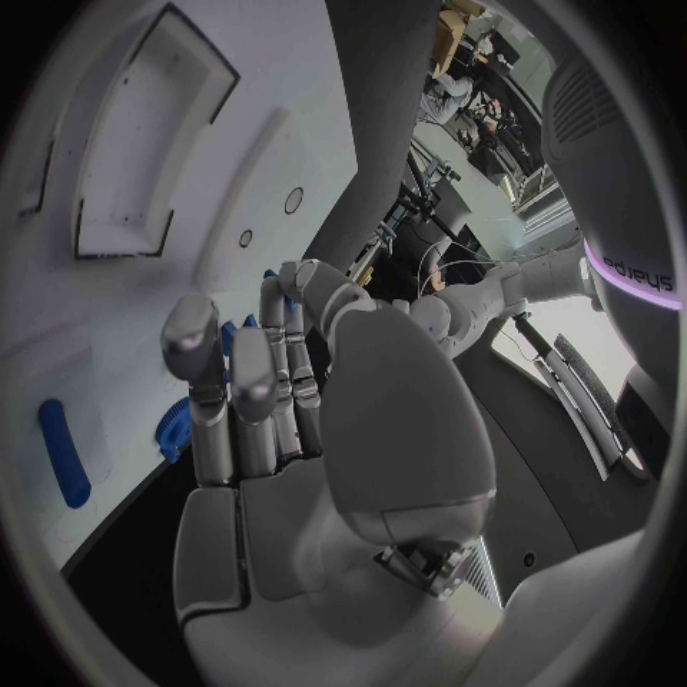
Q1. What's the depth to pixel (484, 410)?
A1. ~1.521 meters

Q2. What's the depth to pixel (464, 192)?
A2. ~2.145 meters

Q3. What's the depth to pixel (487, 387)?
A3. ~1.654 meters

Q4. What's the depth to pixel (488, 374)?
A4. ~1.726 meters

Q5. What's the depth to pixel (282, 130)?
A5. ~0.087 meters

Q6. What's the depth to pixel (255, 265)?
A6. ~0.158 meters

